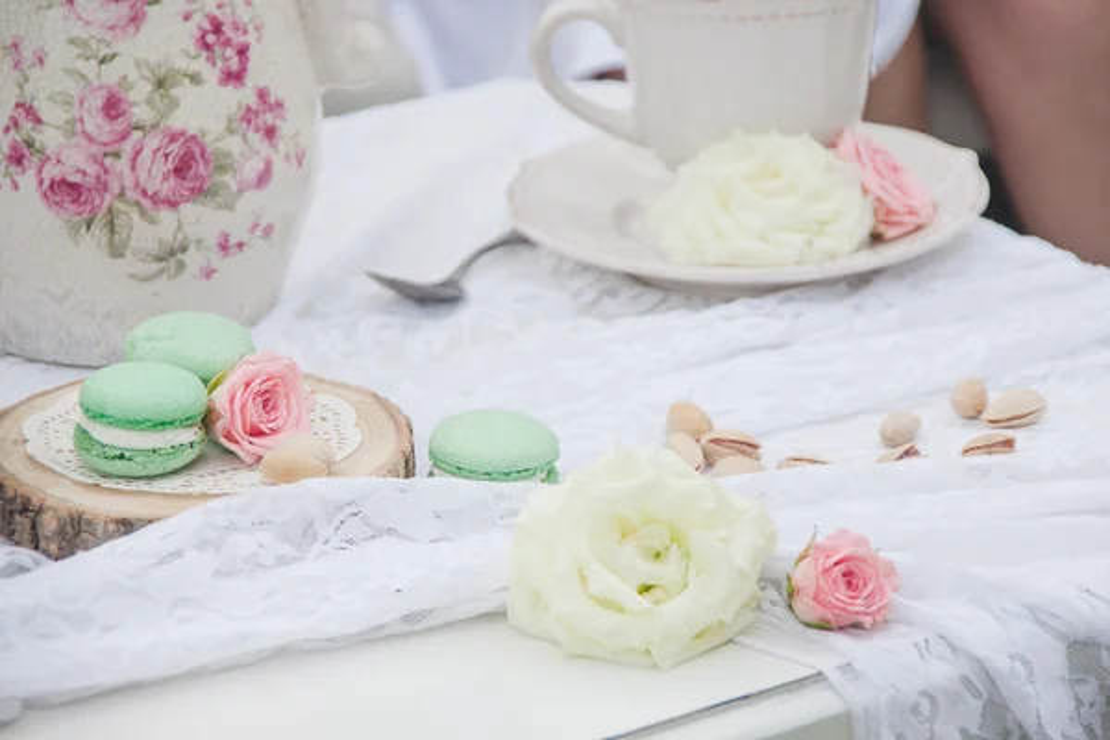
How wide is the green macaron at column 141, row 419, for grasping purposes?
Approx. 0.042 meters

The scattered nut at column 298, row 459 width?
Approx. 0.014 meters

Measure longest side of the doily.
Approx. 0.105 meters

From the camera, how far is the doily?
Approx. 0.752 meters

